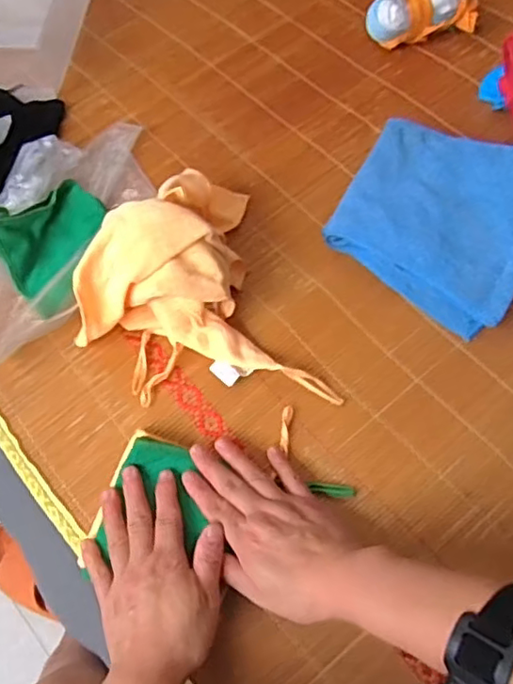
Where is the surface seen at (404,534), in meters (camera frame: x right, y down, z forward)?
(0.117, 0.154, 0.482)

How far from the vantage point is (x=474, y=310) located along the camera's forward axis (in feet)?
1.82

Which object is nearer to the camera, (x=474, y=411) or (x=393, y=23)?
(x=474, y=411)

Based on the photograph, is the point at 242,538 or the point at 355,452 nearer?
the point at 242,538

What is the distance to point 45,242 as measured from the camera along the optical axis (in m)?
0.61

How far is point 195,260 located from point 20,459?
0.768 feet

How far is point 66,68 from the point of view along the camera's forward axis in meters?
0.76

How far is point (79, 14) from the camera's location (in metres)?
0.80

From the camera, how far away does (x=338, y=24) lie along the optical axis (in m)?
0.79

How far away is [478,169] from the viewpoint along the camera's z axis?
59.2cm

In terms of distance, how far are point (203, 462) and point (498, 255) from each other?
1.043 feet

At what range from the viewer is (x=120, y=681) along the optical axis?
38.0 cm

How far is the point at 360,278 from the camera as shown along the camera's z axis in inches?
23.06

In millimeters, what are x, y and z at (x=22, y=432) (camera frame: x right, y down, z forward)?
(-213, 82, 538)

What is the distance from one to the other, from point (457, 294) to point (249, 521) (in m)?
0.28

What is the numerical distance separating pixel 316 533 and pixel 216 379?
16.6 centimetres

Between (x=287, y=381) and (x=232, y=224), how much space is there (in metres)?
0.18

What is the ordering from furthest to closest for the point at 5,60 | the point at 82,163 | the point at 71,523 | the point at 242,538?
1. the point at 5,60
2. the point at 82,163
3. the point at 71,523
4. the point at 242,538

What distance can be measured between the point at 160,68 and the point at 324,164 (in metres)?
0.26

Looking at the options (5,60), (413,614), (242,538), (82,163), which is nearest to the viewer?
(413,614)

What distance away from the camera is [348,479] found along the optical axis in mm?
503

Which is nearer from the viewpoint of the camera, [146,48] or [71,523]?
[71,523]

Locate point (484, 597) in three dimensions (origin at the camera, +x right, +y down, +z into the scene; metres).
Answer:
(0.133, 0.150, 0.355)
